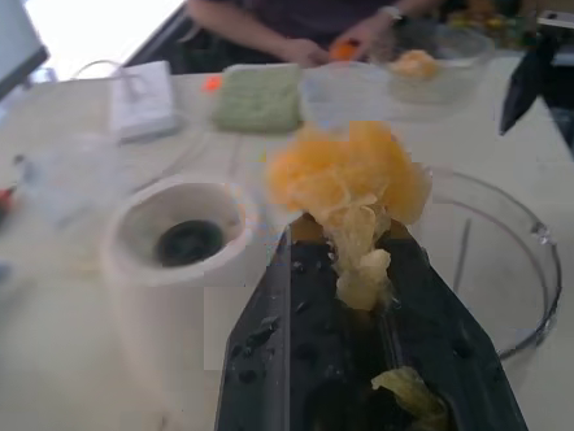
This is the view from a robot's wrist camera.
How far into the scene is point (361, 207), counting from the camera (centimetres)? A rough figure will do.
approximately 8 cm
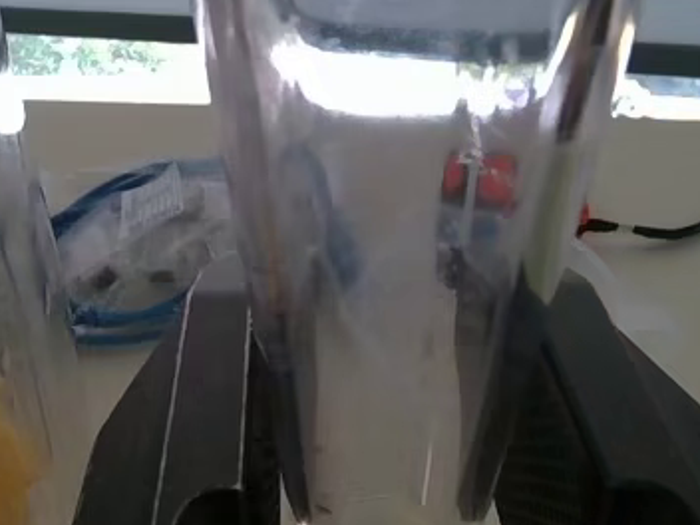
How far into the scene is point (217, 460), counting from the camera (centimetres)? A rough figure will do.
approximately 6 cm
